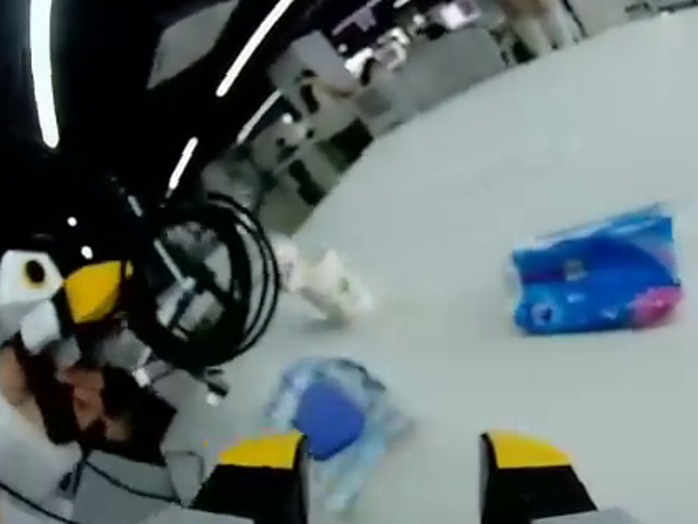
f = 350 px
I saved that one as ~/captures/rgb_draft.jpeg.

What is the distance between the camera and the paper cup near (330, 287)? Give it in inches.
Roughly 15.7 in.
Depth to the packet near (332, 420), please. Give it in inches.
Roughly 11.9 in.
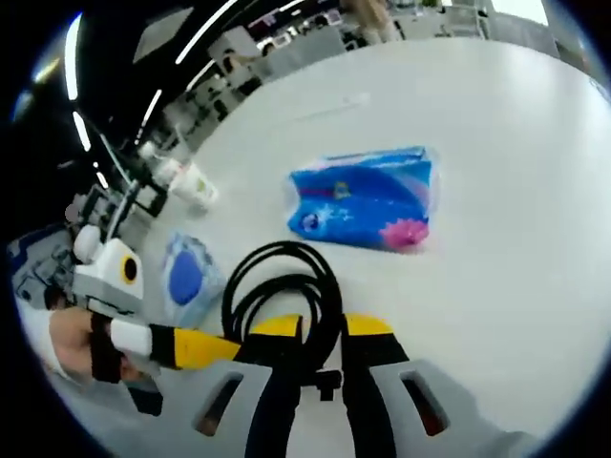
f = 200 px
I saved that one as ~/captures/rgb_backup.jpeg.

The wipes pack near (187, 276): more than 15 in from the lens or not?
No.
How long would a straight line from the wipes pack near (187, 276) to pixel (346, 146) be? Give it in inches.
Roughly 11.2 in.
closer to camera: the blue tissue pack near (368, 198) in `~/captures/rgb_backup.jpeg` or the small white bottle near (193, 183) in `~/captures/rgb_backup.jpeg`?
The blue tissue pack.
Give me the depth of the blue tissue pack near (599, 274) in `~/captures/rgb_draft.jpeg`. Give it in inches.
Roughly 7.9 in.
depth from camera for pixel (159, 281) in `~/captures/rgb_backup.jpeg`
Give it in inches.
Roughly 12.0 in.
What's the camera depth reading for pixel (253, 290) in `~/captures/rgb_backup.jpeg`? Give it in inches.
Roughly 6.6 in.
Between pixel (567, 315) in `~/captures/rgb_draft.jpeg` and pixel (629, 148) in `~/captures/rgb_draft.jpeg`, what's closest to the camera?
Pixel (567, 315) in `~/captures/rgb_draft.jpeg`.
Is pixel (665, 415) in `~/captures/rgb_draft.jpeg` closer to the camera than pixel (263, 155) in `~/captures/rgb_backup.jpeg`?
Yes.
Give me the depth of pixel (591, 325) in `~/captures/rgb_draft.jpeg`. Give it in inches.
Roughly 7.4 in.
